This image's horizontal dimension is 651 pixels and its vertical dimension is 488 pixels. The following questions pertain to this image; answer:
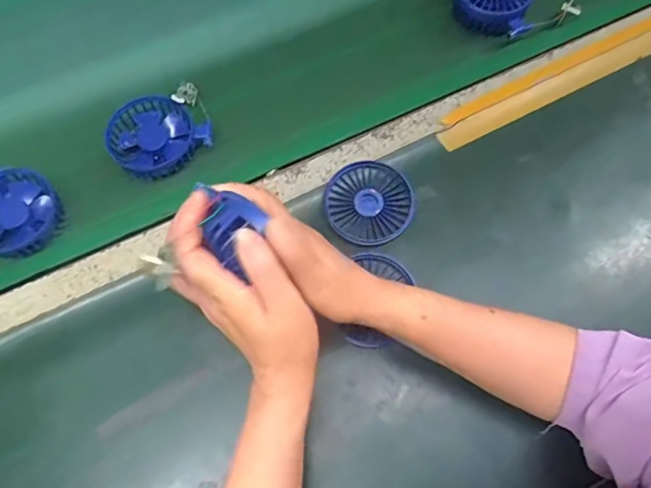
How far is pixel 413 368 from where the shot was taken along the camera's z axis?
0.464 meters

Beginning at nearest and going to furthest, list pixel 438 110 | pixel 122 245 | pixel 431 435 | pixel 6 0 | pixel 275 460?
pixel 275 460, pixel 431 435, pixel 122 245, pixel 438 110, pixel 6 0

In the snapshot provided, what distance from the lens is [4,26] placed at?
0.620 metres

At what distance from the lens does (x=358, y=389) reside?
0.467 meters

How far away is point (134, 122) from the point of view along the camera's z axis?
1.768 feet

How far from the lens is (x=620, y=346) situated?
39.2 centimetres

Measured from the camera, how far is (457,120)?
1.776 feet

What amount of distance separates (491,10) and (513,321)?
1.182ft

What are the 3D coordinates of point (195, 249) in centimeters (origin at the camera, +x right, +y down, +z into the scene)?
(-8.3, 0.4, 32.7)

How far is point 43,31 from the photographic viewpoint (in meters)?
0.629

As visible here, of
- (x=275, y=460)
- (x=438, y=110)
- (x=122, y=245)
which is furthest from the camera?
(x=438, y=110)

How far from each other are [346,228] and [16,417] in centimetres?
34.4

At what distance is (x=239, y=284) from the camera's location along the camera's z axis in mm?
335

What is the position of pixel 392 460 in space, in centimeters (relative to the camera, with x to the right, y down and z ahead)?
(6.0, 19.3, 45.5)

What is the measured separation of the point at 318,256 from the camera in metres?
0.363

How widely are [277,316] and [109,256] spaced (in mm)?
243

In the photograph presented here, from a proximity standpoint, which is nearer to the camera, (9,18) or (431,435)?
(431,435)

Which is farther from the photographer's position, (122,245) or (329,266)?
(122,245)

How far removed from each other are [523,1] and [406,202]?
0.261m

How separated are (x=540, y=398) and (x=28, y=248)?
47.9 centimetres

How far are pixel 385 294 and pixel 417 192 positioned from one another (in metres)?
0.186

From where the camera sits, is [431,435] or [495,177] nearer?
[431,435]

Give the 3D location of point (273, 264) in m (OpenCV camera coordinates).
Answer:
(-0.035, 0.014, 0.339)
